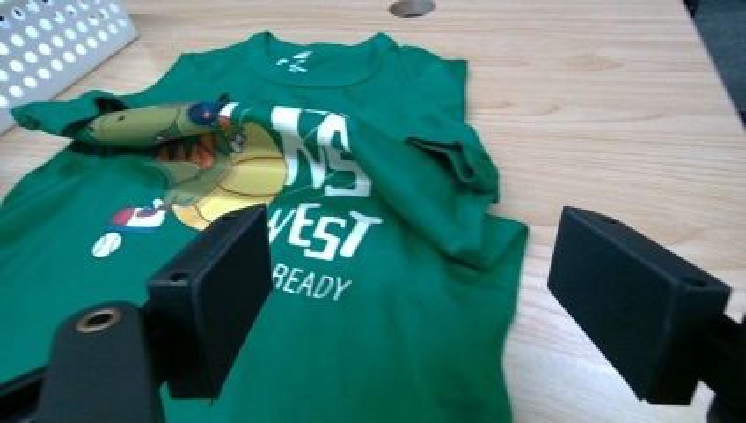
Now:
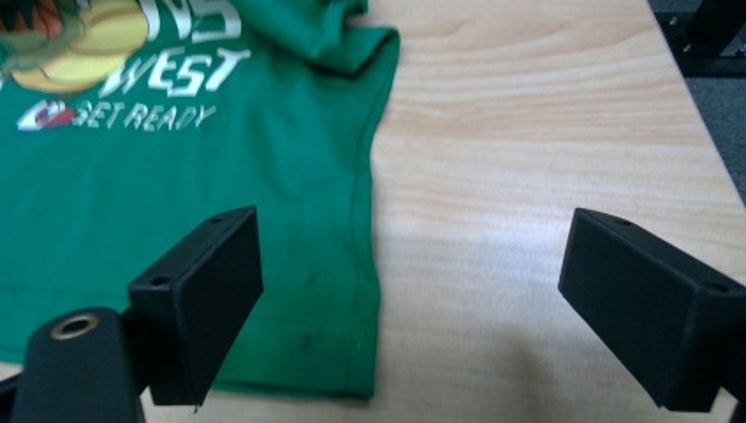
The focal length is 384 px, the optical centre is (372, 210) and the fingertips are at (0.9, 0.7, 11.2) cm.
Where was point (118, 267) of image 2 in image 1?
out of view
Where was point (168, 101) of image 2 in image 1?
[306, 263]
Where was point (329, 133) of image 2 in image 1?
[461, 332]
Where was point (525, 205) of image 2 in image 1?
out of view
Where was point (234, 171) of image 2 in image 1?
[371, 362]
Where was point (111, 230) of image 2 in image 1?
[257, 406]
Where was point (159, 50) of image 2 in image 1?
[297, 202]
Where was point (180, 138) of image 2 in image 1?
[319, 309]
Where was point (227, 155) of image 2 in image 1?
[363, 341]
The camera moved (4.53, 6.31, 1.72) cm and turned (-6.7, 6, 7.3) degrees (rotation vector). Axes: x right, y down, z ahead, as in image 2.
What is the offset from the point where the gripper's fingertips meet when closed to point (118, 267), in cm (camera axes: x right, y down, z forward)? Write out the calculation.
Match in image 1: out of view, so can't triangulate
Depth by eye ≈ 13.8 cm
Right of the camera = (x - centre x) × depth / focal length = (118 - 372) × 13.8 / 384 = -9.1 cm
Down from the camera = (y - centre y) × depth / focal length = (267 - 210) × 13.8 / 384 = 2.0 cm
From the fingertips = (right, down, depth) - fingertips = (-9.1, 2.0, 13.8) - (0.9, 0.7, 11.2) = (-10.0, 1.3, 2.6) cm
If I closed now, would that point be between the fingertips? no
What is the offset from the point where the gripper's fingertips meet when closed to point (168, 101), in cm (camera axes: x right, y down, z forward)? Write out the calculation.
Match in image 1: (306, 263)
Lens distortion: small
With the camera's turn undone = (306, 263) rotated by (6.7, -6, -7.3) degrees = (269, 229)
Shift in y = 229 - 101 = 128 px
Pixels from centre = 229 - 210 = 19 px
Depth = (focal length × move down - pixels from centre × move ahead) / shift = (384 × 6.31 - 19 × 1.72) / 128 = (2423.04 - 32.68) / 128 = 2390.36 / 128 = 18.7 cm
Right of the camera = (x - centre x) × depth / focal length = (168 - 372) × 18.7 / 384 = -9.9 cm
Down from the camera = (y - centre y) × depth / focal length = (101 - 210) × 18.7 / 384 = -5.3 cm
From the fingertips = (right, down, depth) - fingertips = (-9.9, -5.3, 18.7) - (0.9, 0.7, 11.2) = (-10.8, -6.0, 7.5) cm
If I closed now, would that point be between the fingertips? no
